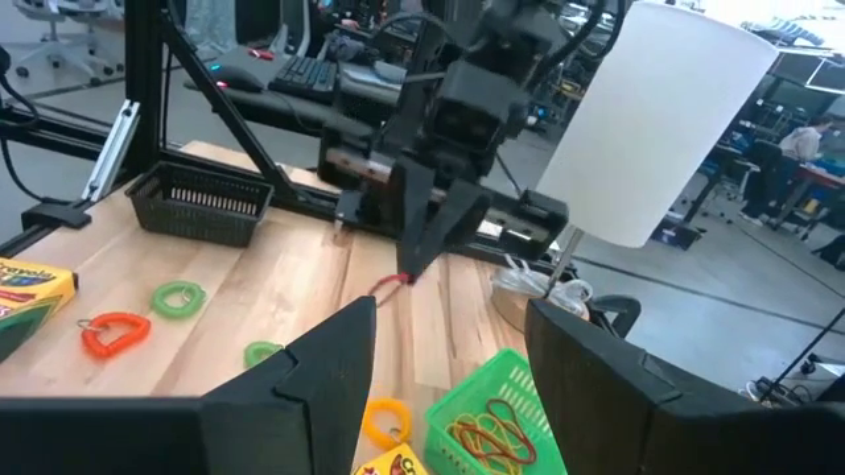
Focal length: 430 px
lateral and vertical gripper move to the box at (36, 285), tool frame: 35.5 centimeters to the left, 11.6 centimeters down.
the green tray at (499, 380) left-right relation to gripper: Right.
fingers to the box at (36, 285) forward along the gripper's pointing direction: 24.6 centimeters.
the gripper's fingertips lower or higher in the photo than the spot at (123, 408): Higher.
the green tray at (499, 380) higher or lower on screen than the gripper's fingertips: Lower.
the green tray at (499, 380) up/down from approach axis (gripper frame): 24.7 centimeters down.
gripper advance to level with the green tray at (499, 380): 28.2 centimeters.
